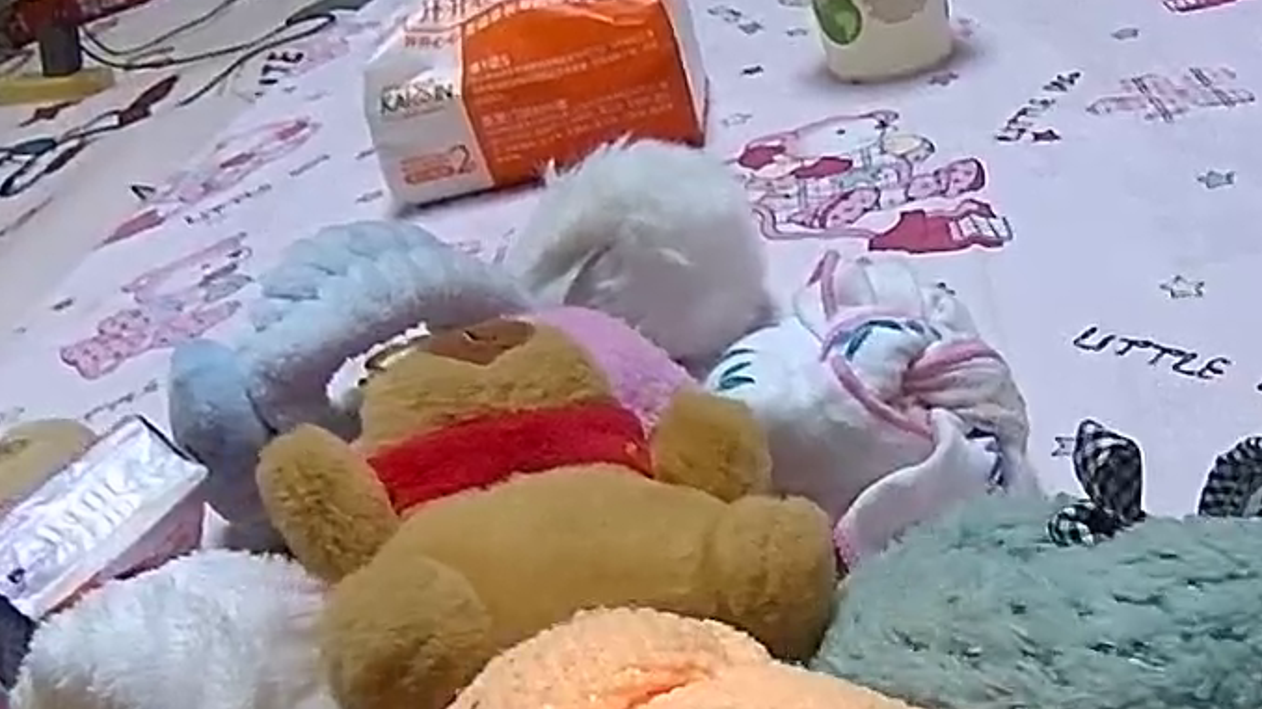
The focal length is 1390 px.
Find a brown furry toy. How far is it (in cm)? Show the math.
Position in the image: (505, 497)
Endpoints: (330, 584), (765, 452)
Size in pixels = sqrt((765 - 330)^2 + (584 - 452)^2) = 455 px
Physical size: about 6.7 cm
Distance = focal length * physical size / size in pixels = 1390 * 6.7 / 455 = 20.5 cm
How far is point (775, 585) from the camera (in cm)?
18.7
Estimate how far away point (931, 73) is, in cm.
50.0
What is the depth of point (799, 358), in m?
0.25
